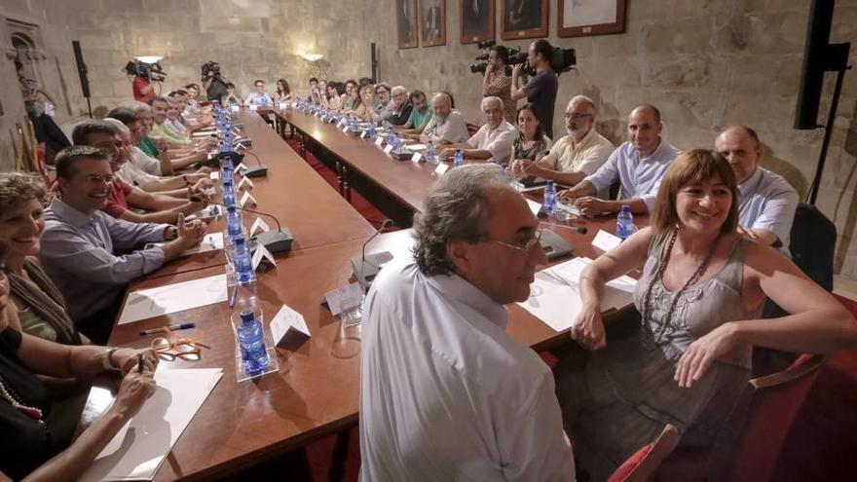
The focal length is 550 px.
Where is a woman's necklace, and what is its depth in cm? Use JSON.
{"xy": [675, 298], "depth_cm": 163.8}
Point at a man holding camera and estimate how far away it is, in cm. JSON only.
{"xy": [539, 84], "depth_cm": 431.6}
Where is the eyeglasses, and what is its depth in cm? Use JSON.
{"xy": [177, 347], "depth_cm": 156.4}
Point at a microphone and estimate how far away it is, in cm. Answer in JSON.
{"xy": [265, 237], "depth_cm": 223.0}
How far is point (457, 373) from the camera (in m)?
1.033
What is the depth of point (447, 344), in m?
1.056
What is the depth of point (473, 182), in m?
1.192
